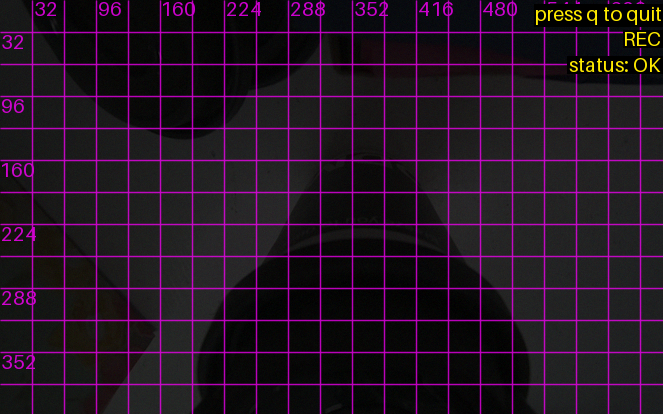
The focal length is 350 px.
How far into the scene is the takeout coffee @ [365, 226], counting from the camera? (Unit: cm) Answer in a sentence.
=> The estimated depth of the takeout coffee @ [365, 226] from the camera is 9 centimetres.
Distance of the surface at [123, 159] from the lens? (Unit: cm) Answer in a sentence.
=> The distance from the camera to the surface at [123, 159] comes out to 19 centimetres.
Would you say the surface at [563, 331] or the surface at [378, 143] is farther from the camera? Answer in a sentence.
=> Of the pair the surface at [563, 331] and the surface at [378, 143], the one farther out is the surface at [563, 331].
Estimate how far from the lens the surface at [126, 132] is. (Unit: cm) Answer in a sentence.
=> The depth of the surface at [126, 132] is 19 centimetres.
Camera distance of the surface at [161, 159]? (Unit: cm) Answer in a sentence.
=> The surface at [161, 159] appears at a camera distance of 19 centimetres.
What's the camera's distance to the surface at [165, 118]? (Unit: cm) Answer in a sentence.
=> Seen from the camera, the surface at [165, 118] lies at a depth of 15 centimetres.
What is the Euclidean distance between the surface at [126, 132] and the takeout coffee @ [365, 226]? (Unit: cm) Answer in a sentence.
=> The estimated distance from the takeout coffee @ [365, 226] to the surface at [126, 132] is 15 centimetres.
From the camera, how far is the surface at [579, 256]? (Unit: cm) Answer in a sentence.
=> The surface at [579, 256] has a depth from the camera of 20 centimetres.
